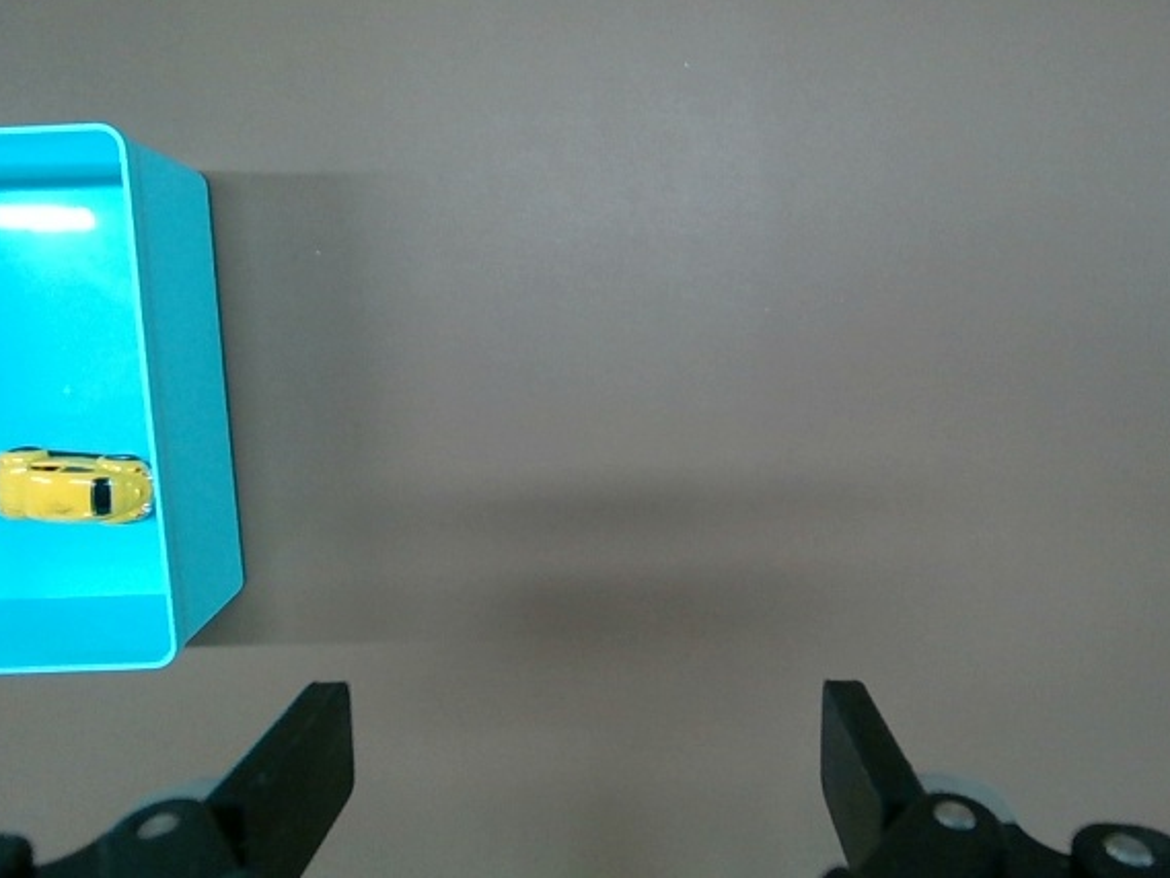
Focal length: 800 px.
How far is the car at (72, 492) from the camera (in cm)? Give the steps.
Physical size ≈ 4.5 cm
Opposite edges: (71, 521), (75, 455)
Size in pixels = √((75 - 71)² + (521 - 455)²) = 66 px
Depth = focal length · physical size / size in pixels = 800 · 4.5 / 66 = 54.5 cm
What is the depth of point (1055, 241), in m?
0.542
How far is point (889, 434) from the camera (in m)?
0.560
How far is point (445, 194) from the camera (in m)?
0.542
